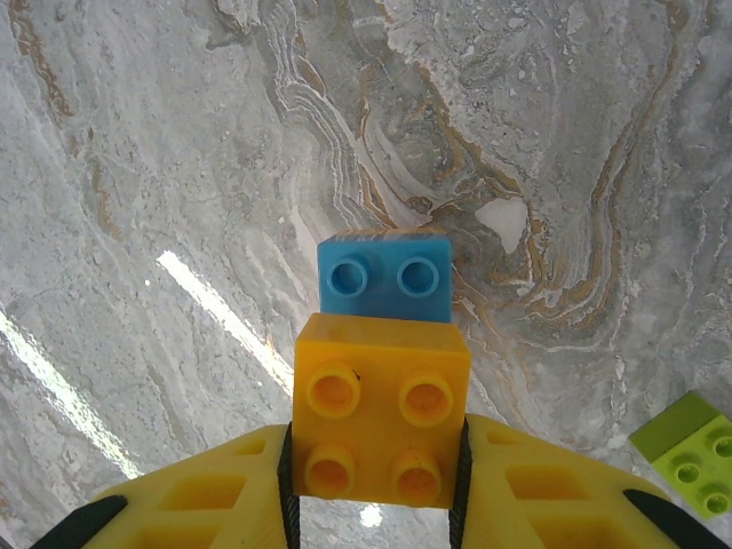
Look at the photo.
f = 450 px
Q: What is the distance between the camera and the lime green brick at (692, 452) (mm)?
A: approx. 164 mm
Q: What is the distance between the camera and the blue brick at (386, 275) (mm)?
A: approx. 104 mm
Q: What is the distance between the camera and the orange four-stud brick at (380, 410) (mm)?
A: approx. 83 mm
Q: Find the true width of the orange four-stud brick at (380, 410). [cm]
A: approx. 3.2 cm
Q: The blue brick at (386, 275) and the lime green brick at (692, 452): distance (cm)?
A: approx. 14.6 cm
